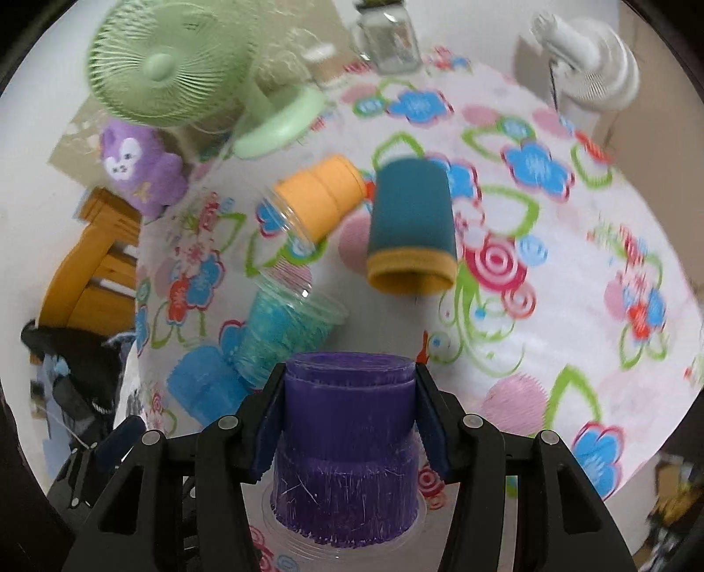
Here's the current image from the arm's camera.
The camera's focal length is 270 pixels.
Prompt: Estimate how far from the lens the purple cup is. Tell me briefly. (Use "n/a" if it's out of view.)
Response: Estimated at 80 mm.

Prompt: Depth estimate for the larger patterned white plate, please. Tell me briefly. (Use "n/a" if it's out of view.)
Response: n/a

